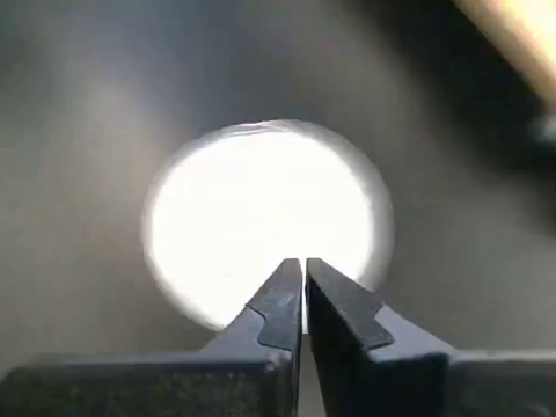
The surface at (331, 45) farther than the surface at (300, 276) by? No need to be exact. 105 mm.
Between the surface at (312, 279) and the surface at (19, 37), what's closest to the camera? The closer one is the surface at (312, 279).
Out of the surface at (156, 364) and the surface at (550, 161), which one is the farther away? Probably the surface at (550, 161).
